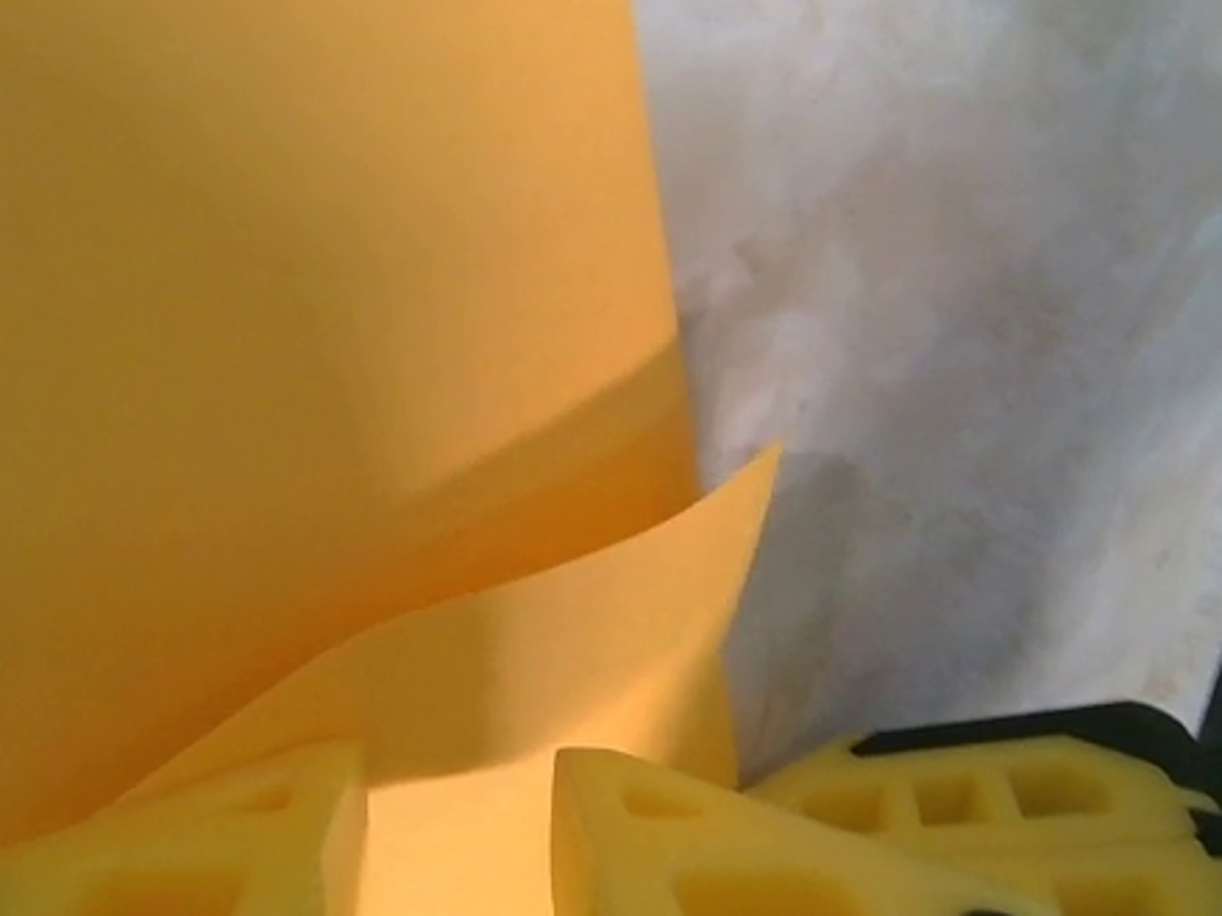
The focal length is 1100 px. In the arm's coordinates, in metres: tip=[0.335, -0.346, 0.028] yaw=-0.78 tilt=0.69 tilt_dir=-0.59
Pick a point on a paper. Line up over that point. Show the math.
Paper: at (126, 274)
Going straight down, the gripper lands at: (396, 742)
Error right in the picture: about -0.020 m
Error up in the picture: about 0.046 m
Picture right, in the arm's axes = (cos(yaw), sin(yaw)) = (cos(-0.78), sin(-0.78)) = (0.711, -0.703)
Picture up, in the arm's axes = (-sin(yaw), cos(yaw)) = (0.703, 0.711)
Move = error right * picture right + error up * picture up = -0.020 * (0.711, -0.703) + 0.046 * (0.703, 0.711) = (0.018, 0.047) m
Goal = tip + move = (0.335, -0.346) + (0.018, 0.047) = (0.353, -0.299) m
Distance to move = sqrt(0.018^2 + 0.047^2) = 0.050 m
Lined up already (within 0.02 m)? 0.050 >= 0.02, so no
